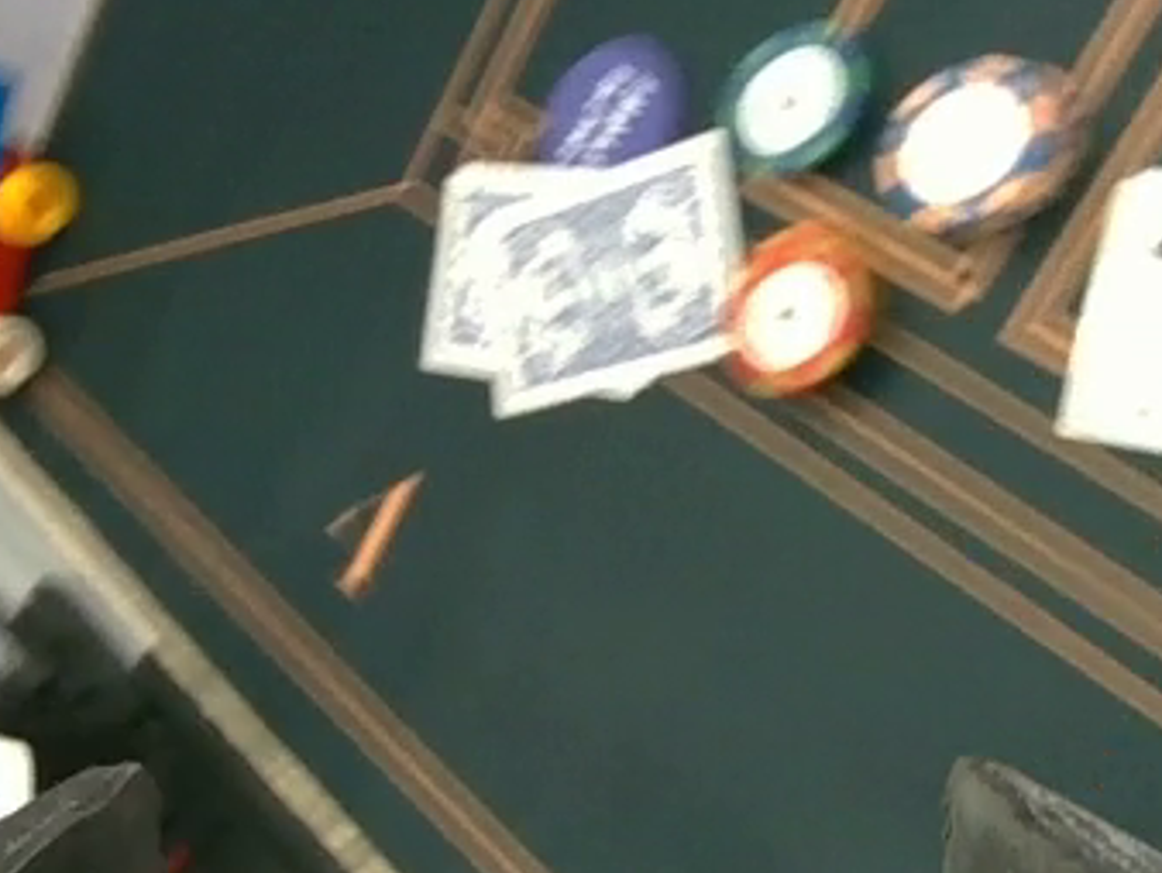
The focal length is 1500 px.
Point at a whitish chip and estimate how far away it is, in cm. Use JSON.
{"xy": [981, 135], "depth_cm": 35.6}
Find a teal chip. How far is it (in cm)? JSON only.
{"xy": [795, 97], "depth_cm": 40.0}
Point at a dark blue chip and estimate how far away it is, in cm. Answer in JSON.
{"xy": [613, 101], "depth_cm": 44.6}
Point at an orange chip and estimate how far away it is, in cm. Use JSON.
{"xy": [795, 311], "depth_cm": 38.9}
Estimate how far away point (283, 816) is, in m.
0.524
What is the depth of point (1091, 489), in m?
0.357
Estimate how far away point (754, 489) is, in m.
0.414
